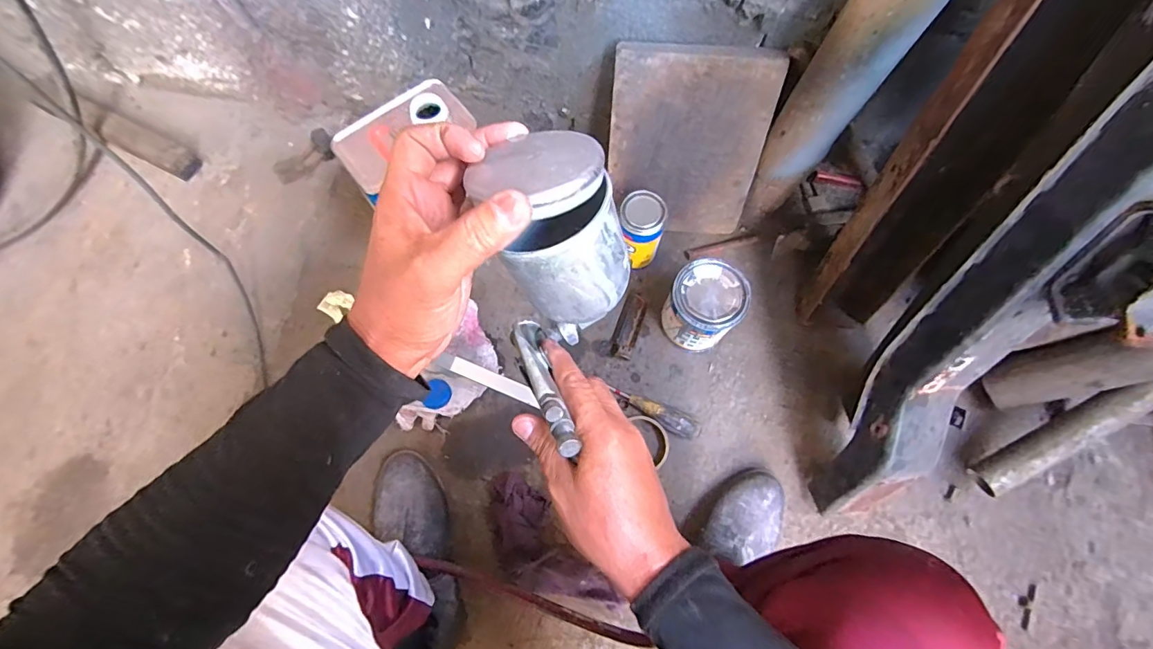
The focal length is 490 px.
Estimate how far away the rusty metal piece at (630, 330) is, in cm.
78.4
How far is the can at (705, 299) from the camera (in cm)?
73.6
